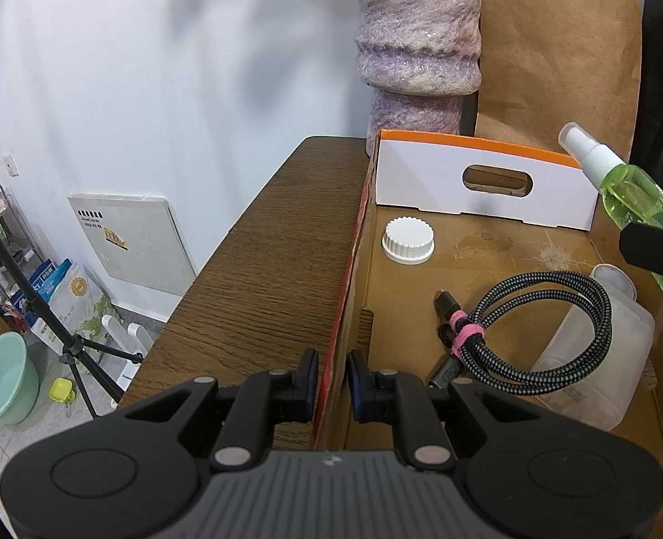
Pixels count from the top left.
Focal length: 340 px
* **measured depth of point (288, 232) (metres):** 0.29
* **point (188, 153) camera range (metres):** 0.55
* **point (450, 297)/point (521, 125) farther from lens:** point (521, 125)
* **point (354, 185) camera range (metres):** 0.34
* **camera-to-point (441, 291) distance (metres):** 0.23
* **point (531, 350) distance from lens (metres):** 0.19
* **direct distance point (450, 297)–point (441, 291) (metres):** 0.02
